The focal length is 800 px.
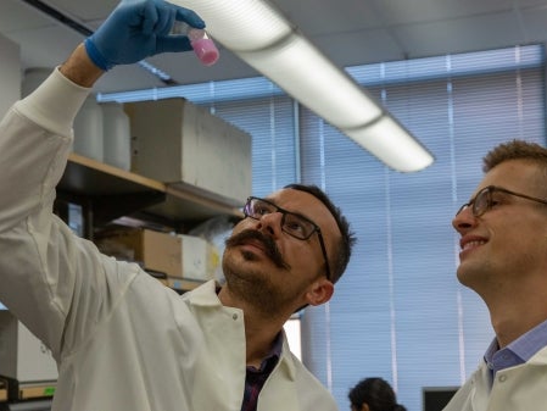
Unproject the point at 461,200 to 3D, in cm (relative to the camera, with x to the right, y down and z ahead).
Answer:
(116, -3, 494)

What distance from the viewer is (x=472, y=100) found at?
5.00 metres

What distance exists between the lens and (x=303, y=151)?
209 inches

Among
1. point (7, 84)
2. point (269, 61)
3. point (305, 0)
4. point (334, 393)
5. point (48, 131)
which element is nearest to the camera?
point (48, 131)

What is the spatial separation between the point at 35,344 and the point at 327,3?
226cm

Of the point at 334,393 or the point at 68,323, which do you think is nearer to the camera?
the point at 68,323

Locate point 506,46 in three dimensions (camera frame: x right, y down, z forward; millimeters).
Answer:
(1391, -947, 4760)

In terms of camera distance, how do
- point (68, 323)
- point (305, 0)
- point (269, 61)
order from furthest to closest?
point (305, 0)
point (269, 61)
point (68, 323)

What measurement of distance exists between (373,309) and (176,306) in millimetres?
3468

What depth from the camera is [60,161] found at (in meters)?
1.27

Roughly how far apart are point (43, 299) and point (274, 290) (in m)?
0.61

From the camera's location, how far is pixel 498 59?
4.97m

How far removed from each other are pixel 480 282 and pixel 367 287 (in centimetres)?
344

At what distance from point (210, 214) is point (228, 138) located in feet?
1.22

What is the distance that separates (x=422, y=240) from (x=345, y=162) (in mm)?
711

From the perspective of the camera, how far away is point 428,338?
488cm

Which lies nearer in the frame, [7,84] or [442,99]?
[7,84]

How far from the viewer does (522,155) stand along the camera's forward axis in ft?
5.58

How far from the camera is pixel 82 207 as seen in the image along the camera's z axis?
3216 millimetres

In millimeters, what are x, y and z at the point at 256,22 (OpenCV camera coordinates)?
(-53, -568, 2486)

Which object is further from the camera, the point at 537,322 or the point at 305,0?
the point at 305,0

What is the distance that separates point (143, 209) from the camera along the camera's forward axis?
3208 millimetres

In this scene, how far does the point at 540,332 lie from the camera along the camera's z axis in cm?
154
